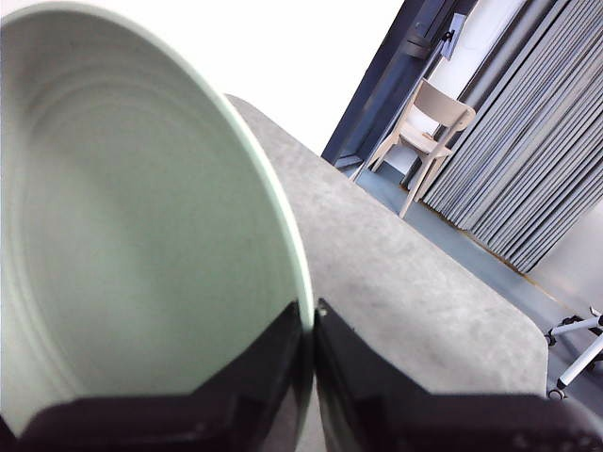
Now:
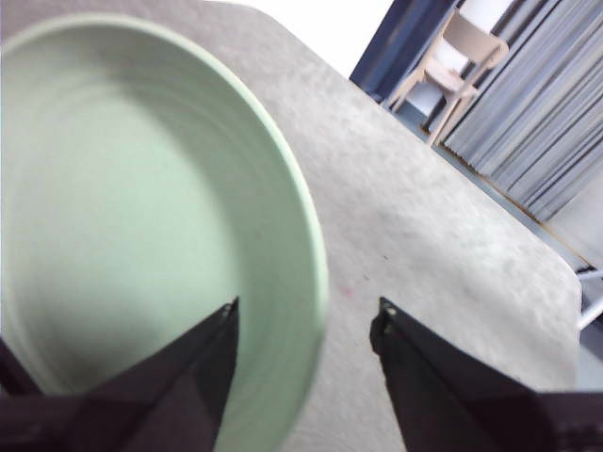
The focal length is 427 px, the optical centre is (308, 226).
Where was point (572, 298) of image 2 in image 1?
[538, 357]
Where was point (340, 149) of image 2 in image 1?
[311, 225]
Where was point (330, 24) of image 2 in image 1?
[304, 104]
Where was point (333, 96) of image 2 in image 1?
[305, 174]
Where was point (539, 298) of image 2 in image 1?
[505, 360]
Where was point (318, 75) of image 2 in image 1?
[292, 155]
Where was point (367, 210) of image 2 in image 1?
[337, 283]
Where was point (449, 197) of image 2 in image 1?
[417, 264]
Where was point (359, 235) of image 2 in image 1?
hidden
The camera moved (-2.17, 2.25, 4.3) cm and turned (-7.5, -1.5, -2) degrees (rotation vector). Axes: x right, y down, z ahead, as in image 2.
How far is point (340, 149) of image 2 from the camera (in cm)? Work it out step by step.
In image 1: (311, 225)
Lens distortion: small
With the camera's turn undone = (311, 225) rotated by (7.5, 1.5, 2) degrees = (323, 169)
Parallax in y = 169 - 149 = 20 px
Pixels from centre = 169 - 226 = -57 px
Depth = (focal length · move down - pixels from centre · move ahead) / parallax = (427 · 2.25 - (-57) · 4.3) / 20 = (960.75 - (-245.1)) / 20 = 1205.85 / 20 = 60.3 cm
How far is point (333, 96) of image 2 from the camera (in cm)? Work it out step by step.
In image 1: (305, 174)
Lens distortion: small
With the camera's turn undone = (305, 174) rotated by (7.5, 1.5, 2) degrees = (319, 116)
Parallax in y = 116 - 96 = 20 px
Pixels from centre = 116 - 226 = -110 px
Depth = (focal length · move down - pixels from centre · move ahead) / parallax = (427 · 2.25 - (-110) · 4.3) / 20 = (960.75 - (-473)) / 20 = 1433.75 / 20 = 71.7 cm
